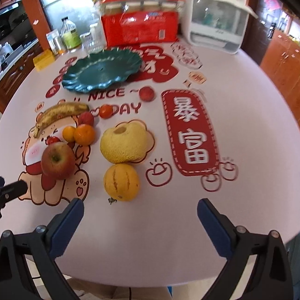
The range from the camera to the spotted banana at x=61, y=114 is 10.5 in.
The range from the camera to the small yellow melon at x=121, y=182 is 6.9 in.
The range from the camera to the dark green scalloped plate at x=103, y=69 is 14.0 in.
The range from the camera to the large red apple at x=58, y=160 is 7.4 in.
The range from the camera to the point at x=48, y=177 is 8.8 in.
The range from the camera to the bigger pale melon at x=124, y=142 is 7.4 in.
